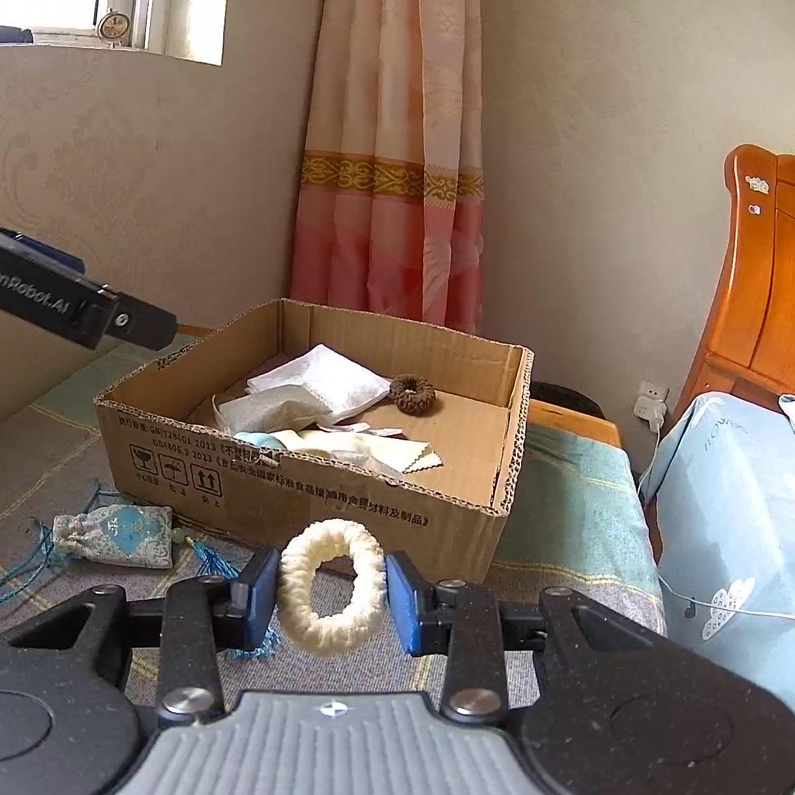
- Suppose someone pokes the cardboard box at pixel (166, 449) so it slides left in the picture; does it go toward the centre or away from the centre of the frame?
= away from the centre
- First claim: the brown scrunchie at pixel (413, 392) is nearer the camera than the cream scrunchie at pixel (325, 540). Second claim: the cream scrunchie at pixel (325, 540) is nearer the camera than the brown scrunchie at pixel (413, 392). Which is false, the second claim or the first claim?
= the first claim
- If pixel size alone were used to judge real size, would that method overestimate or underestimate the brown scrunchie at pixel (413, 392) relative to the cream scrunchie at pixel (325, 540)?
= underestimate
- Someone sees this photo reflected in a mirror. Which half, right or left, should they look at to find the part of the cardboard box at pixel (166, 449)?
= right
